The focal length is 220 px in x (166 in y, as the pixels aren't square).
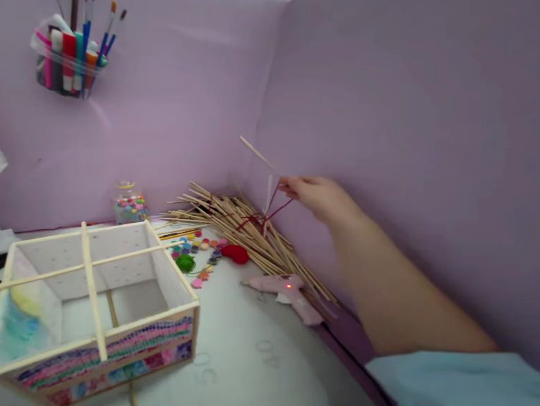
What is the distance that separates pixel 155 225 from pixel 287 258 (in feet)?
1.147

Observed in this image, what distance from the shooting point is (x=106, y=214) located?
453mm

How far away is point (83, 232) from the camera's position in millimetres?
236

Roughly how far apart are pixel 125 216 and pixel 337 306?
486mm

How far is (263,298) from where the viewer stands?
431 millimetres

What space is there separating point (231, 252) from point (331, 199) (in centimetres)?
26.9

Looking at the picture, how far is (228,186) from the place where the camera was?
632mm

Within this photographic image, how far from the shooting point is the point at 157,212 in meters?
0.576

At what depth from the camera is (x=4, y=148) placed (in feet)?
1.041

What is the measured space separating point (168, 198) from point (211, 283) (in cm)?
31.3

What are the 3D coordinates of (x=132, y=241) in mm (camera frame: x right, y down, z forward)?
(-215, 83, 307)

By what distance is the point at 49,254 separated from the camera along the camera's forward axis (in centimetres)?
23.4

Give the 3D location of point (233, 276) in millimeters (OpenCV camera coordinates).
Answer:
(-77, 200, 455)

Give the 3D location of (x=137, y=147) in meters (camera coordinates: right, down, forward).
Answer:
(-0.295, -0.170, 0.440)

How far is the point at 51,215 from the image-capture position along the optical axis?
1.322 ft

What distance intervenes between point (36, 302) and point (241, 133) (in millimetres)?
575

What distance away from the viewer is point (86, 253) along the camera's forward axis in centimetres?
21.0
